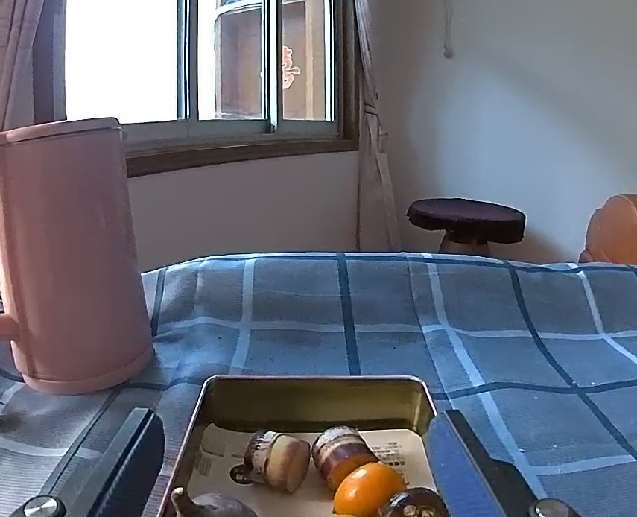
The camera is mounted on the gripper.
Between the surface at [483, 178] and the surface at [143, 2], which is further from where the shot was taken?
the surface at [483, 178]
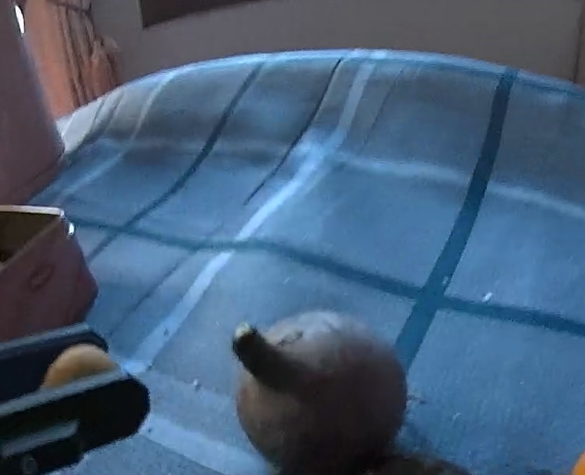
Between the surface at [536, 68] and the surface at [153, 317], which is further from where the shot was taken?
the surface at [536, 68]
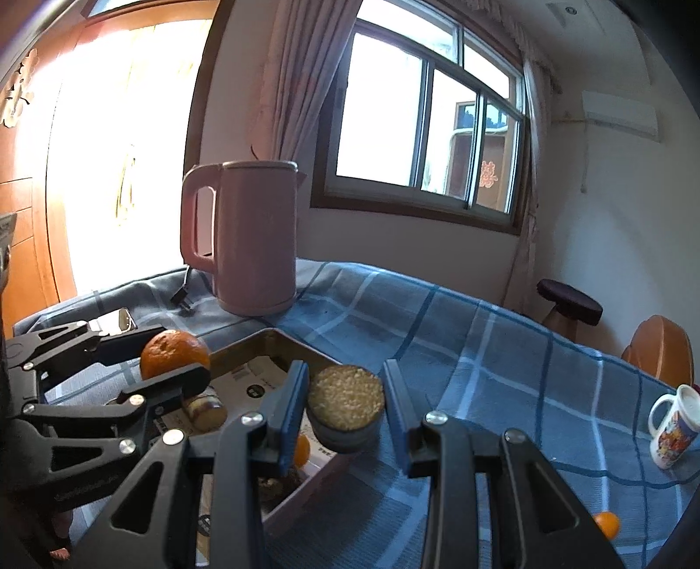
Between the surface at [138, 307] and the surface at [558, 281], which is further from where the shot was taken?
the surface at [558, 281]
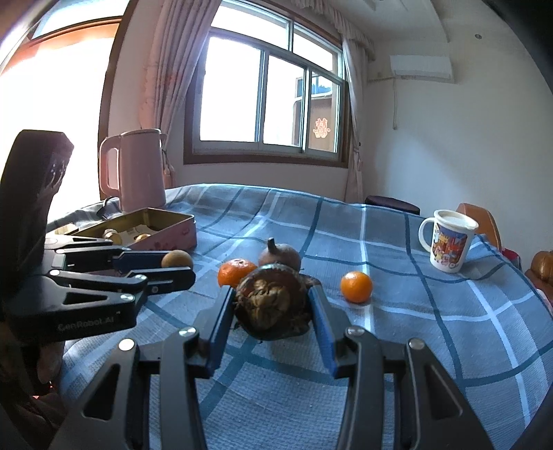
Between the surface at [240, 339] and the surface at [396, 145], which is further from where the shot was taken?
the surface at [396, 145]
